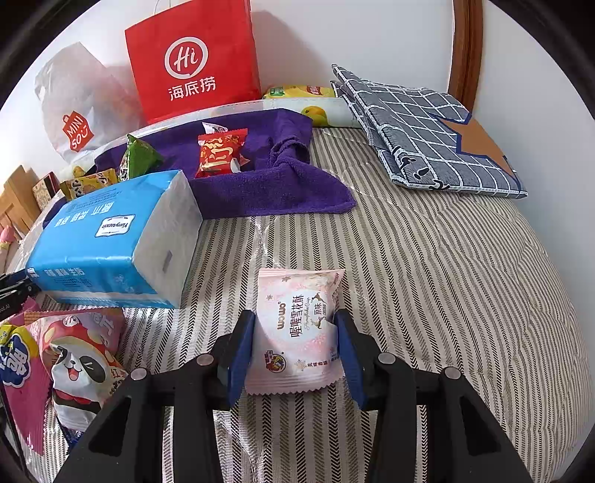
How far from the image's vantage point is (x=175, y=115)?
12.96 inches

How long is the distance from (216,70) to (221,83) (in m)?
0.026

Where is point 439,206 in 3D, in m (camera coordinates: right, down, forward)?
(0.147, -0.052, 0.192)

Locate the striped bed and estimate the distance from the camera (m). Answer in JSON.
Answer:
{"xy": [446, 260], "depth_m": 0.149}

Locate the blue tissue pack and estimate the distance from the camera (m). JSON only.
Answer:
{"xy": [111, 242], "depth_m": 0.093}

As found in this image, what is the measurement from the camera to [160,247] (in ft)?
0.370

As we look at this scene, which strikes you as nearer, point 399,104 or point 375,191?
point 375,191

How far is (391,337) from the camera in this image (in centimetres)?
11.6

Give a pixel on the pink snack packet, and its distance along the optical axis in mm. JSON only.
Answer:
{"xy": [297, 330], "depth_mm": 105}

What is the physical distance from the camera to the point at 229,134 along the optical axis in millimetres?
208

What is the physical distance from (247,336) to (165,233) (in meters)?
0.077

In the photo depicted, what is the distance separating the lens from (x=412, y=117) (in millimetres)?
270

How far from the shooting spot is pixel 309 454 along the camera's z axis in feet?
0.260

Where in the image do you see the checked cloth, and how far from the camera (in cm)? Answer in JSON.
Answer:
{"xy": [427, 130], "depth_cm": 25.2}

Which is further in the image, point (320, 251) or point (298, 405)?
point (320, 251)

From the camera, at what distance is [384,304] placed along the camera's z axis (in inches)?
5.15

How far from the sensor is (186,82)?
0.281 m

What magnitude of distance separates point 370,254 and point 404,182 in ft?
0.314

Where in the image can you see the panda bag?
(81, 364)

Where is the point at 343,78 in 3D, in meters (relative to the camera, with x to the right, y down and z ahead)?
(0.077, -0.275, 0.265)

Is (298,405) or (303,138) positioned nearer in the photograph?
(298,405)

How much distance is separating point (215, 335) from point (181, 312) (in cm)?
3.0
